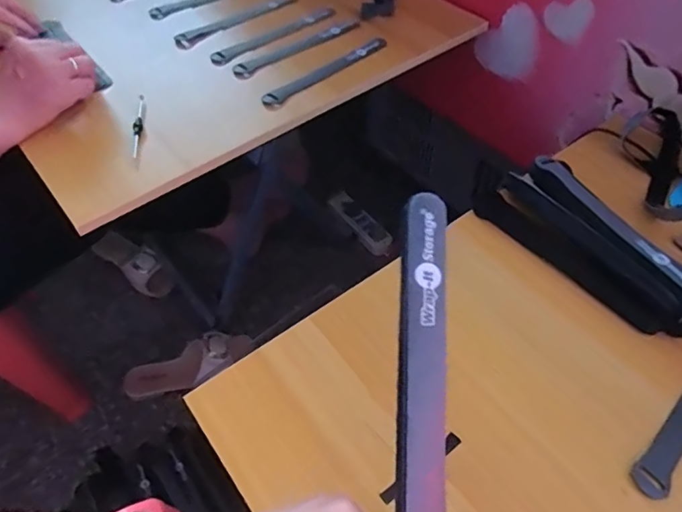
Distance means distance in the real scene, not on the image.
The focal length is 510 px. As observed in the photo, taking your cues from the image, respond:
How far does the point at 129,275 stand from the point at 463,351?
855 mm

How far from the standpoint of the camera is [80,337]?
1023mm

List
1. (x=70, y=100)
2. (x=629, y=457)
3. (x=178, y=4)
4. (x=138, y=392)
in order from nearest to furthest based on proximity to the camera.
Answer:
1. (x=629, y=457)
2. (x=70, y=100)
3. (x=178, y=4)
4. (x=138, y=392)

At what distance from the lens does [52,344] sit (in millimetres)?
1008

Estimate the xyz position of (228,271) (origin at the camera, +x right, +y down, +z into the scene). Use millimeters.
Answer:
(-238, 32, 1072)

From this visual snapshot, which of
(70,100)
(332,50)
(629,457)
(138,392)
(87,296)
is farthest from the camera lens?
(87,296)

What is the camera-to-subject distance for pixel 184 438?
32.55 inches

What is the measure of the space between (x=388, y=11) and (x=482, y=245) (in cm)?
46.5

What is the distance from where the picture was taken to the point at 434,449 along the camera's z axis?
22.7 centimetres

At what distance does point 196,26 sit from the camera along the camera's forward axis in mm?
745

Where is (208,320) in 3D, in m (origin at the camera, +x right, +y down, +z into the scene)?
(-0.277, 0.134, 1.057)

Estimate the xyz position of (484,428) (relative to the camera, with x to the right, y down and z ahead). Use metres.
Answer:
(0.111, 0.133, 0.393)

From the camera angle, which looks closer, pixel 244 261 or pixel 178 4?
pixel 178 4

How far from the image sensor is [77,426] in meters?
0.954

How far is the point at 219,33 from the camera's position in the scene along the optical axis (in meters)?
0.738

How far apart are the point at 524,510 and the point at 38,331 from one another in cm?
95.7

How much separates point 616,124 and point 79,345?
3.323 feet

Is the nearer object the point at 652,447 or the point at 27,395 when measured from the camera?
the point at 652,447

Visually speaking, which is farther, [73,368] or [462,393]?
[73,368]

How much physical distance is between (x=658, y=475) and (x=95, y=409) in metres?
0.924

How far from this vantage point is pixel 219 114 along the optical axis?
1.955ft

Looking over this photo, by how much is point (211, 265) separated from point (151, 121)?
0.511 metres

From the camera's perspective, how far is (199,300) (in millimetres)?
1064
